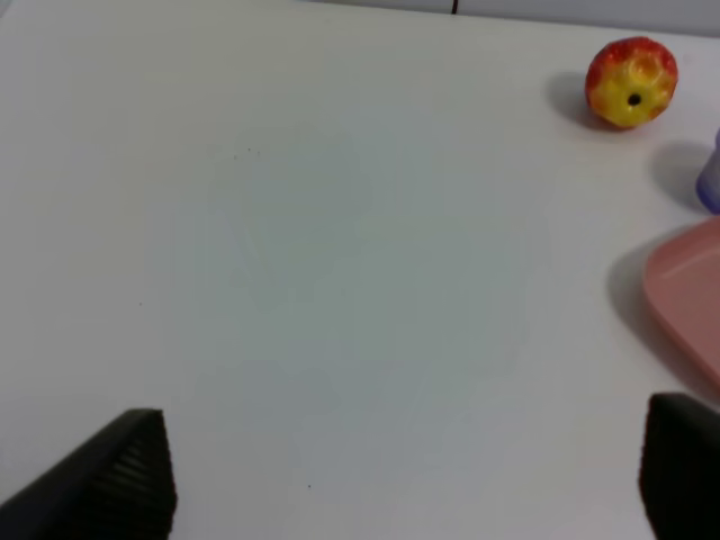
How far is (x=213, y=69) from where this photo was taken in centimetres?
55.8

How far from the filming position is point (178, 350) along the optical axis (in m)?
0.40

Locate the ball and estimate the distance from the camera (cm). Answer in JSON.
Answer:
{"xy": [630, 82], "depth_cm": 48.9}

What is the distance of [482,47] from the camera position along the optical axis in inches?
24.05

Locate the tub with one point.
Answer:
(711,173)

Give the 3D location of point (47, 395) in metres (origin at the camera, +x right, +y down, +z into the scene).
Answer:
(-0.173, 0.066, 0.374)

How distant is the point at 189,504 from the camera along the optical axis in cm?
34.3

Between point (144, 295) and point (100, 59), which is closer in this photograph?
point (144, 295)

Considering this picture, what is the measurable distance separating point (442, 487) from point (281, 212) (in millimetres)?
214

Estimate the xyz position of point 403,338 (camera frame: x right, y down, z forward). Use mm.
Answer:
(22, 39, 412)

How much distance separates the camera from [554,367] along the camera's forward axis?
1.339ft

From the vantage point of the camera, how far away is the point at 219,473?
13.90 inches

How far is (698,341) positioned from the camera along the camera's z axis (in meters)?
0.43

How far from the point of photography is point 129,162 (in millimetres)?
487

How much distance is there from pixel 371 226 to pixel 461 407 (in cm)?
14.4

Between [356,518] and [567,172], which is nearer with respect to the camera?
[356,518]

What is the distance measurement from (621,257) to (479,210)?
0.10 metres

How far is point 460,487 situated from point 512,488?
0.090 ft
